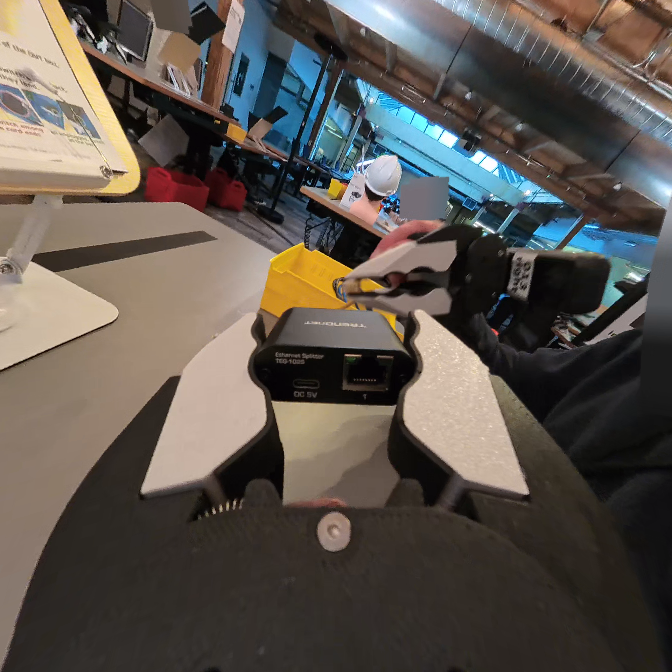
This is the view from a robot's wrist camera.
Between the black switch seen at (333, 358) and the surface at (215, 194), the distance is 378cm.
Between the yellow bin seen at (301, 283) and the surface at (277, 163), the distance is 499cm.
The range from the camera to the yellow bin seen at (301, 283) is 51cm.
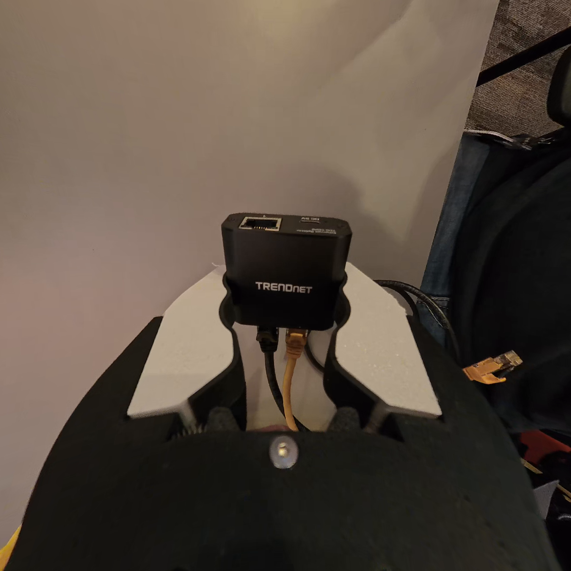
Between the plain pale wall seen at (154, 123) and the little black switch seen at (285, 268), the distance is 19cm.
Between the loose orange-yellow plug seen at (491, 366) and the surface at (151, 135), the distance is 32cm.
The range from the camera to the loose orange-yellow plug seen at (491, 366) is 17cm.
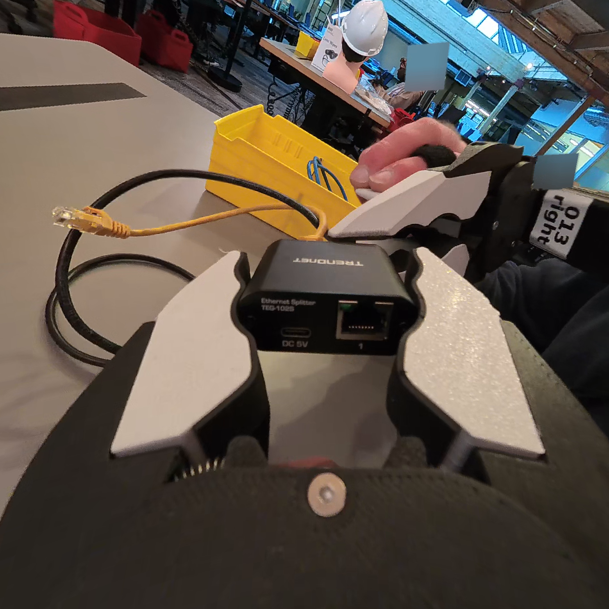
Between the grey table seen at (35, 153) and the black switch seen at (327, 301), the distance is 46cm.
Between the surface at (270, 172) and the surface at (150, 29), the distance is 340cm.
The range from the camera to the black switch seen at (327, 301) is 9cm.
